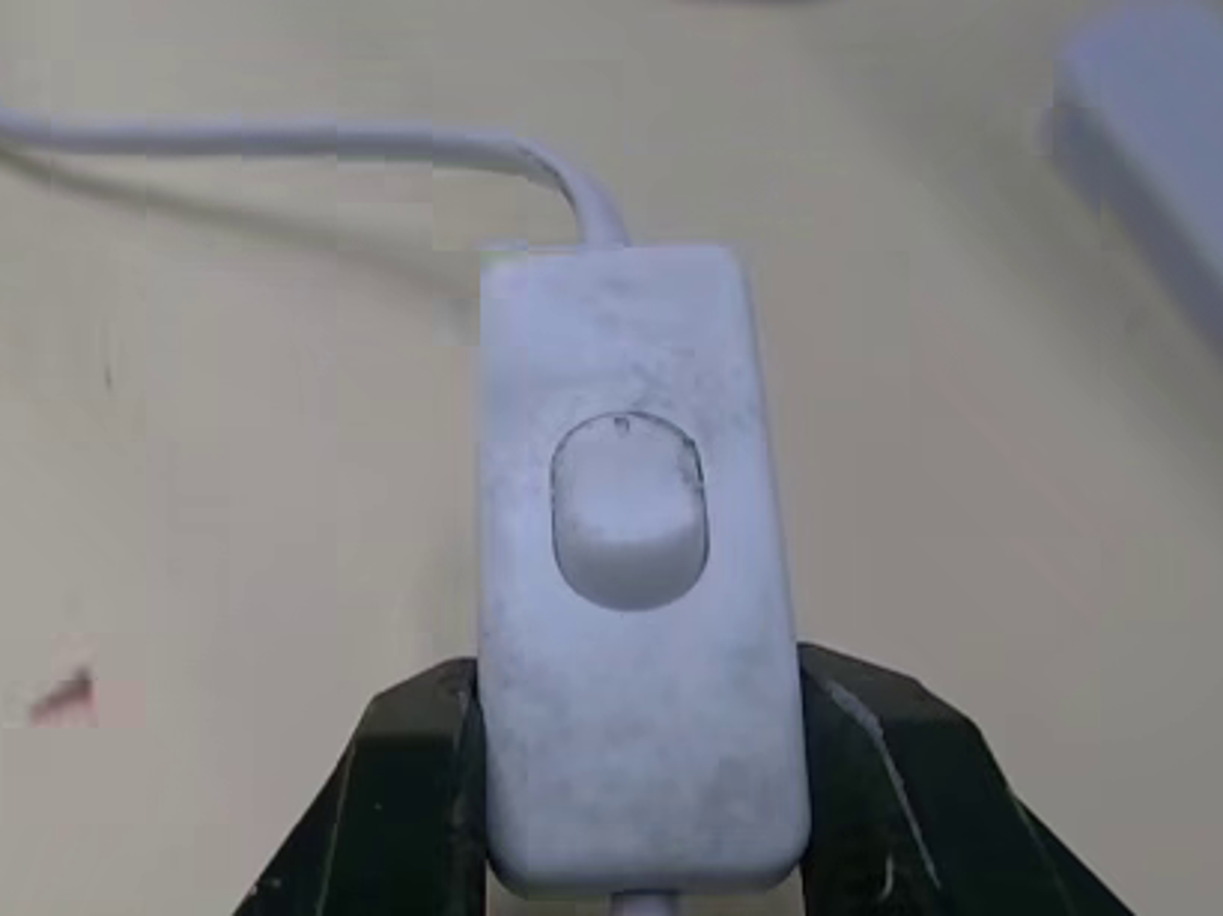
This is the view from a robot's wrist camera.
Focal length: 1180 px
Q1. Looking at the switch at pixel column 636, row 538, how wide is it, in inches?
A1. Roughly 0.4 inches

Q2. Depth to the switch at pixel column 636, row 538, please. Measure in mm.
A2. Roughly 86 millimeters

